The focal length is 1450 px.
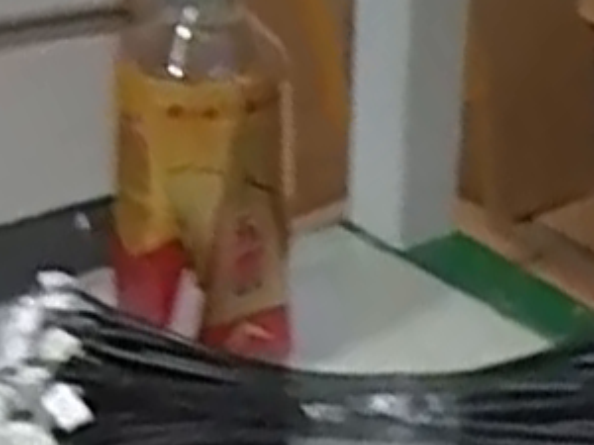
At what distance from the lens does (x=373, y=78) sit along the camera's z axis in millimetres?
723

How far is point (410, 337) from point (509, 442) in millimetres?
127

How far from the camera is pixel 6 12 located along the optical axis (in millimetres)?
2021

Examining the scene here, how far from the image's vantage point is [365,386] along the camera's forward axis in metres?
0.54

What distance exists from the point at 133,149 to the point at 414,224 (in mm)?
221

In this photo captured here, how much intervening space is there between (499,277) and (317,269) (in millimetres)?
92

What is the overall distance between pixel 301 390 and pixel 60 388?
0.294ft

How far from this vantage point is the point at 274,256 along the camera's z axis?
594 millimetres

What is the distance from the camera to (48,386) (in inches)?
19.79

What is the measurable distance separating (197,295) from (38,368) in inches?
3.36

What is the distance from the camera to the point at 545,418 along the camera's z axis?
52.9 centimetres

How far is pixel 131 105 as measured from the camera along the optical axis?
0.56 metres

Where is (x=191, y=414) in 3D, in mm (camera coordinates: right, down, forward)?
(-38, 69, 525)

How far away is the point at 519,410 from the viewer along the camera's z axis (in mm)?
531

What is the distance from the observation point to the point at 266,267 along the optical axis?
1.925 feet

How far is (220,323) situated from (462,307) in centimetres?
13.3

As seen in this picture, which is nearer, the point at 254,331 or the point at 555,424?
the point at 555,424

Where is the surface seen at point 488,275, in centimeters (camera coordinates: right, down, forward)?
(9.7, 2.7, 73.3)

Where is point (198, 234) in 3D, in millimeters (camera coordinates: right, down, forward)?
(-38, 5, 563)
